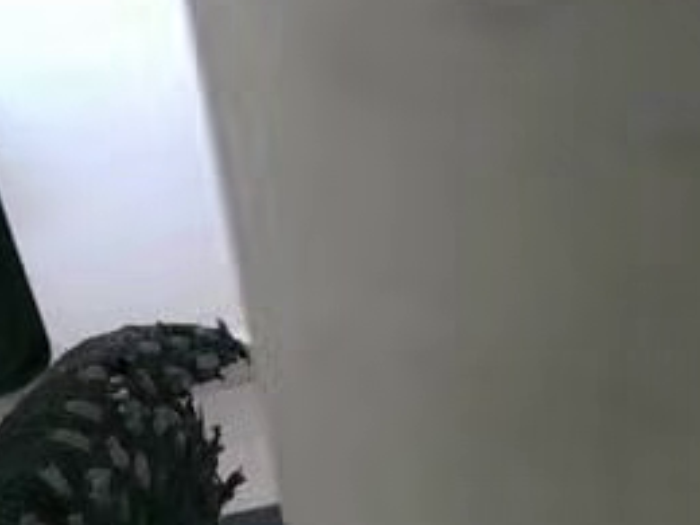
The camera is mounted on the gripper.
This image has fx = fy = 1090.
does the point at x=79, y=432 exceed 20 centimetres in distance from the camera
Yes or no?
no
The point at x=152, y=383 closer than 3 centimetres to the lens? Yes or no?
no
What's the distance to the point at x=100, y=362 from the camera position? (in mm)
about 84 millimetres
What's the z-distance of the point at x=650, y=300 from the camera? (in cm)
about 4.7 centimetres
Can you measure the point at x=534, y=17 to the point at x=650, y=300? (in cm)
about 1.4 centimetres
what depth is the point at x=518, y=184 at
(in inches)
about 1.8 inches
